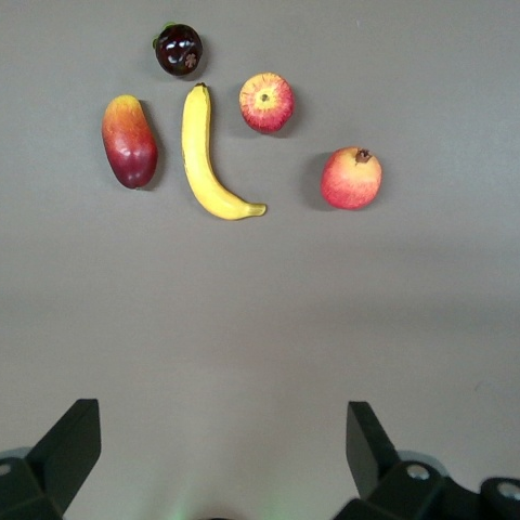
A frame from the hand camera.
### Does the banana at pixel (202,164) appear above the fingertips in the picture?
Yes.

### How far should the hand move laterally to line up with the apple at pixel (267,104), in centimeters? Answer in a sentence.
The left-right offset of the apple at pixel (267,104) with respect to the end effector is 3.1 centimeters right.

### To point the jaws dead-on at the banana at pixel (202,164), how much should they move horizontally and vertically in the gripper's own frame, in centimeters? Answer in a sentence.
The in-plane displacement from the gripper axis to the banana at pixel (202,164) amounts to 5.3 centimeters left and 16.1 centimeters up.

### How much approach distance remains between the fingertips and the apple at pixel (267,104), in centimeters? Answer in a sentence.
Only counting the approach direction, the apple at pixel (267,104) is forward of the fingertip plane by 36.9 centimeters.

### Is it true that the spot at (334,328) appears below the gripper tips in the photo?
No.

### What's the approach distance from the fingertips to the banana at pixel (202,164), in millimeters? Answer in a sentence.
The axial distance from the jaws to the banana at pixel (202,164) is 410 millimeters.

